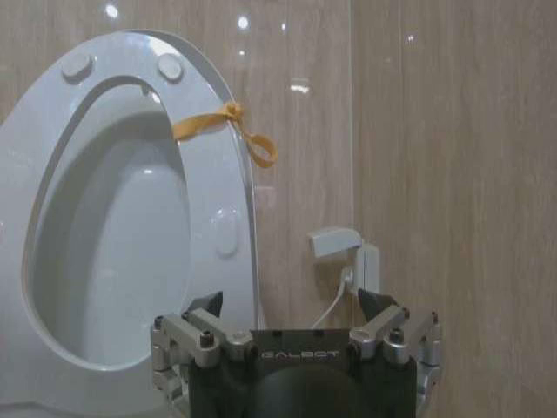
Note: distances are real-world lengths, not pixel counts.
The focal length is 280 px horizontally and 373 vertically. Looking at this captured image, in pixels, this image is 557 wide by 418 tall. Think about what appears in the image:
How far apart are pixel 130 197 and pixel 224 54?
15.33 inches

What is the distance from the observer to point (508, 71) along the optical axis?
0.332m

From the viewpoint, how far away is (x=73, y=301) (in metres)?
0.426

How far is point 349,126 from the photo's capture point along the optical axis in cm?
75.5

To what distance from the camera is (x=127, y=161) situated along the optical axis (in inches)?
18.39

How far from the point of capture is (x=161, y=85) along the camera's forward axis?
41.2cm

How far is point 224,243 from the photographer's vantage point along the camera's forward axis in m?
0.374

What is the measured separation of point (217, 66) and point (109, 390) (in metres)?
0.566

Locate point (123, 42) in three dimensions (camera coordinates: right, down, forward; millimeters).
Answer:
(-235, -191, 417)

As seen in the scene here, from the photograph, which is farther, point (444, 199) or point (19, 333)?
point (444, 199)

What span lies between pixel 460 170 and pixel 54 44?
84.0 centimetres

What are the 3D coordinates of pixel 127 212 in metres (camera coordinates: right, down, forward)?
(-0.250, -0.001, 0.457)

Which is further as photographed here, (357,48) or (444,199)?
(357,48)

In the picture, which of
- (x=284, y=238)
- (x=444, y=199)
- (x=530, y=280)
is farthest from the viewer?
(x=284, y=238)

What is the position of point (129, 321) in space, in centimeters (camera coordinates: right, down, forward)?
(-23.7, 12.7, 43.6)

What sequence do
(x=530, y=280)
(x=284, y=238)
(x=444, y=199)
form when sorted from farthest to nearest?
(x=284, y=238) > (x=444, y=199) > (x=530, y=280)

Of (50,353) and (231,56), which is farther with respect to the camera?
(231,56)

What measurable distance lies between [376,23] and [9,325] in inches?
30.29

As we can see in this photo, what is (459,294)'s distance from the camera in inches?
16.05

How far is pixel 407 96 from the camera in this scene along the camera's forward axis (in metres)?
0.536

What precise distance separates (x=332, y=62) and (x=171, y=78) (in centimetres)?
49.5

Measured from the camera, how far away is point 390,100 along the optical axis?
0.602 meters

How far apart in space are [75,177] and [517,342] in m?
0.623
